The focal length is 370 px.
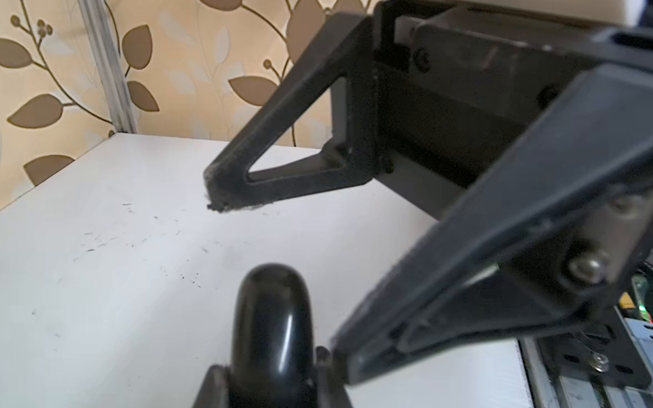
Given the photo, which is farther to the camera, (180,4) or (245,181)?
(180,4)

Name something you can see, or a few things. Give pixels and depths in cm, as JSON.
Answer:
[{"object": "counter", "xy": [32, 362], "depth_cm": 32.4}, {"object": "black charging case", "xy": [269, 321], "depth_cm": 8.6}]

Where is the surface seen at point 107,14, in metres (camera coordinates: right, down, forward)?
(-0.449, -0.364, 0.672)

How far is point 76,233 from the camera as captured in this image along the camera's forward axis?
1.550ft

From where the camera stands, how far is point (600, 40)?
9.6cm

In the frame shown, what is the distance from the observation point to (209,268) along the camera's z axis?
42.7 cm

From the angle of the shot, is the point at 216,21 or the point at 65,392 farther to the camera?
the point at 216,21

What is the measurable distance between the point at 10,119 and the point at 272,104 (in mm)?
669

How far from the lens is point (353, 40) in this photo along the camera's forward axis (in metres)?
0.126

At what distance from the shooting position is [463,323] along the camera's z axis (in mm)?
93

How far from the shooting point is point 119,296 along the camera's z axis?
0.389m

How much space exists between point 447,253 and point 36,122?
2.483 feet

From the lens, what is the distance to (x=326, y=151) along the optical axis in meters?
0.163

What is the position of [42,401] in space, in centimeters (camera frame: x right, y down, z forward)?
(-24.7, 16.0, 29.6)

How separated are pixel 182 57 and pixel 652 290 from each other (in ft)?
2.487

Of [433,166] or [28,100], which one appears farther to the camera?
[28,100]

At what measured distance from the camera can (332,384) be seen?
0.287 ft

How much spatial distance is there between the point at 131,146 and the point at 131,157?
2.06 inches
